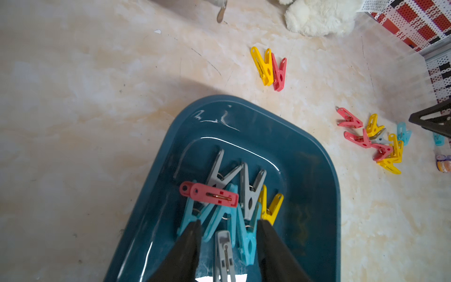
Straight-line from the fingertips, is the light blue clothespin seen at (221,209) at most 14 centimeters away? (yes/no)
yes

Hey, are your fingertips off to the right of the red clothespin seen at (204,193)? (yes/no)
yes

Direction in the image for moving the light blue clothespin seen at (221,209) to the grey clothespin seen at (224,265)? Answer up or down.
down

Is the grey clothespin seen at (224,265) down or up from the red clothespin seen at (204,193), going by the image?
down

